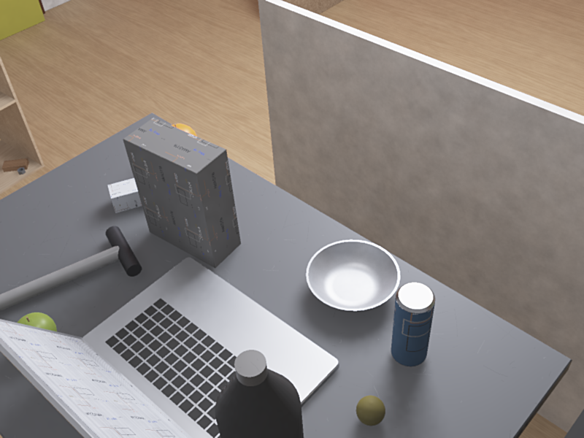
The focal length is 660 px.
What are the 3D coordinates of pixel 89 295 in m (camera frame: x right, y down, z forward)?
(-0.337, 0.127, 1.095)

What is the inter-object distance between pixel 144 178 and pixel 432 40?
7.548 feet

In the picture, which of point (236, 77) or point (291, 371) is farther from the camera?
point (236, 77)

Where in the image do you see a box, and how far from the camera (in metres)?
[185,190], 1.026 metres

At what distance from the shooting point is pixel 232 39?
124.64 inches

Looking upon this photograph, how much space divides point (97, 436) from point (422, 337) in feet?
1.459

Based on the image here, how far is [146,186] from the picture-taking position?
109.6 centimetres

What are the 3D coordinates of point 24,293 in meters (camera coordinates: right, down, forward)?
(-0.438, 0.122, 1.078)

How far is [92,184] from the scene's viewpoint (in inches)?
51.25

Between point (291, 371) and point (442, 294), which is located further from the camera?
point (442, 294)

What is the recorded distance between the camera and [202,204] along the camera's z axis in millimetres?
1019

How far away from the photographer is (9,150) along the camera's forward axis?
2.606m

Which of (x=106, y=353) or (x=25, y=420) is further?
(x=106, y=353)

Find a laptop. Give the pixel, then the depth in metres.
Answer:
(162, 358), 0.982 metres

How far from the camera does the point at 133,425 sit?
2.639ft

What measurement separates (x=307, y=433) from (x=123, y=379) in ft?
0.899

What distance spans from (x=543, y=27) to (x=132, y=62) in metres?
1.930

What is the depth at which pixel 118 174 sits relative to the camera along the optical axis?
132.0cm

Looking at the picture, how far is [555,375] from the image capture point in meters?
0.940
